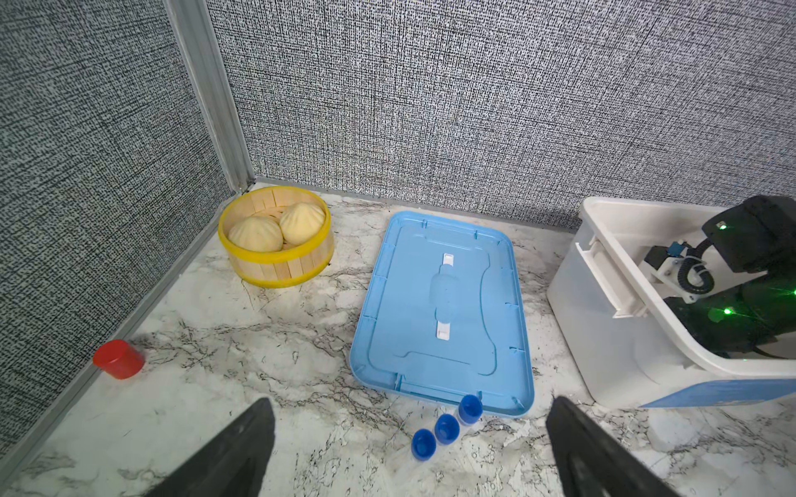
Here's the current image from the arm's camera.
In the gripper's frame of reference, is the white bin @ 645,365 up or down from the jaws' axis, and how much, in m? You'd move 0.14 metres down.
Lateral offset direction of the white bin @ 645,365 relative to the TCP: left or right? Right, that's it.
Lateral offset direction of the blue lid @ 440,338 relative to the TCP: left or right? Right, that's it.
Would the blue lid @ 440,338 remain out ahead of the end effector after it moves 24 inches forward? No.
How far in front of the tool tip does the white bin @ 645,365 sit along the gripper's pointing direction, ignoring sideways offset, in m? Something like 0.15 metres.
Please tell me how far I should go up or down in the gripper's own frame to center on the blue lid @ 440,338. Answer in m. Move the gripper 0.19 metres down.
